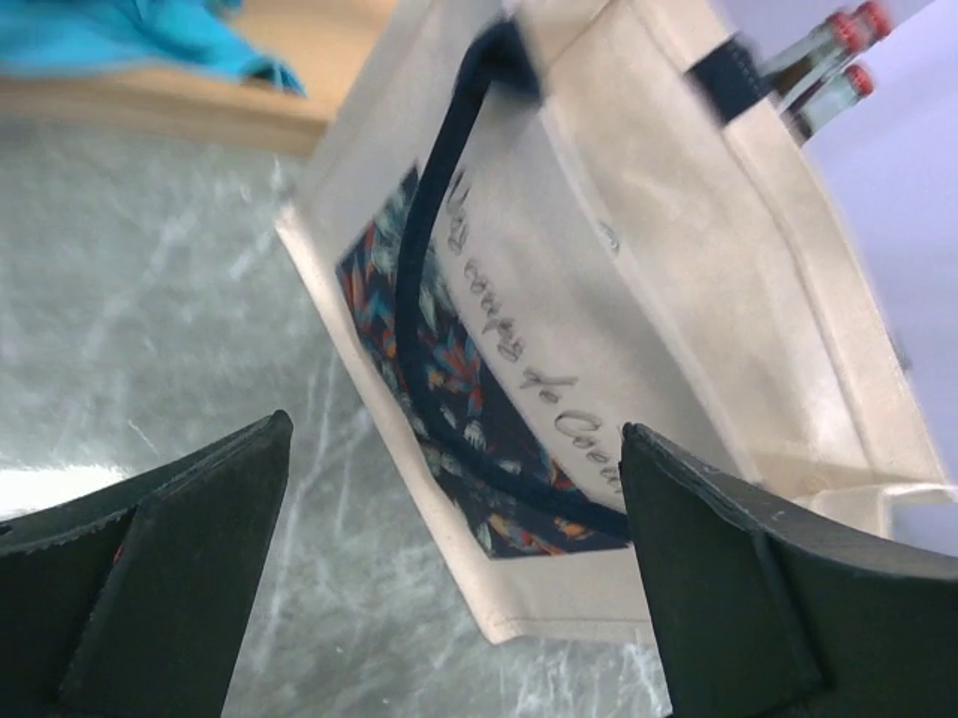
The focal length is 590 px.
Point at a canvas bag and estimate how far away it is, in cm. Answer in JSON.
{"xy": [614, 247], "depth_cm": 20.2}
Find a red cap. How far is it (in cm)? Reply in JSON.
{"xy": [865, 81], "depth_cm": 44.7}
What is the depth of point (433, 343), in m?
0.317
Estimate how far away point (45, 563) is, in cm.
6.7
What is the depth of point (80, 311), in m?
0.342
